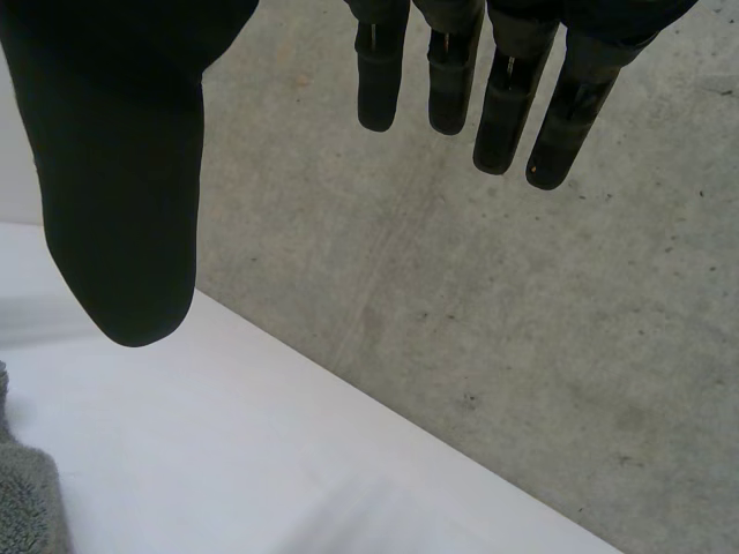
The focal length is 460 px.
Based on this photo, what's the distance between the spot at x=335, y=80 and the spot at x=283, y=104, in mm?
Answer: approximately 100 mm
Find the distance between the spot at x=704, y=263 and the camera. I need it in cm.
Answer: approximately 54.7 cm
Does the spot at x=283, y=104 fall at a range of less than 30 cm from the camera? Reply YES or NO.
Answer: NO
